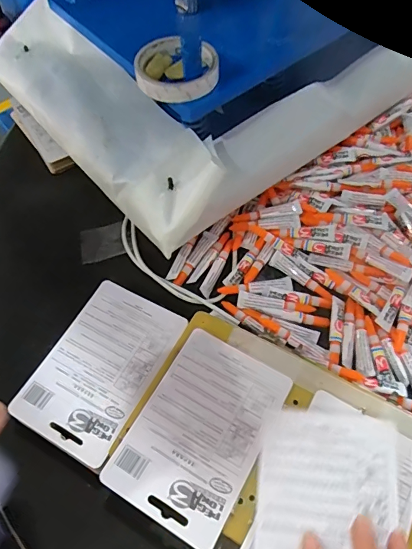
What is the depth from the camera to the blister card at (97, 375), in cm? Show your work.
Edges: (146, 299), (50, 442)
Actual size across the view ≈ 17.5 cm
Apparent size = √((146 - 50)² + (442 - 299)²) = 172 px
Focal length ≈ 440 px
Distance from the camera = focal length · actual size / apparent size = 440 · 17.5 / 172 = 44.8 cm
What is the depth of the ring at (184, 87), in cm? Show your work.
Edges: (134, 69), (219, 69)
Actual size across the view ≈ 9.0 cm
Apparent size = 219 - 134 = 85 px
Distance from the camera = focal length · actual size / apparent size = 440 · 9.0 / 85 = 46.6 cm
